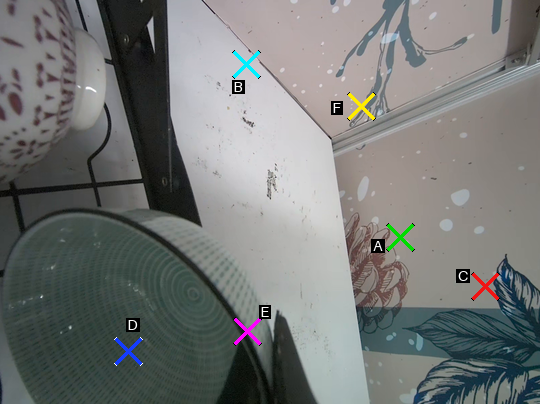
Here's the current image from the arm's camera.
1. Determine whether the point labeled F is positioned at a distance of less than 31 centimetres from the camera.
nope
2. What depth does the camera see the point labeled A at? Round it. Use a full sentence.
Seen from the camera, the point labeled A lies at a depth of 54 centimetres.
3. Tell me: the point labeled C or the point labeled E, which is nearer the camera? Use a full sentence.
Looking at the point labeled C and the point labeled E, the camera sits closer to the point labeled E.
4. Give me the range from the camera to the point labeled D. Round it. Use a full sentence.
From the viewpoint of this photo, the point labeled D is 12 centimetres away.
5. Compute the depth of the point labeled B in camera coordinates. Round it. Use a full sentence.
The z-distance from the camera to the point labeled B is 37 centimetres.
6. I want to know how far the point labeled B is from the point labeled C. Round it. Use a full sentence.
The vector from the point labeled B to the point labeled C has a length of 57 centimetres.
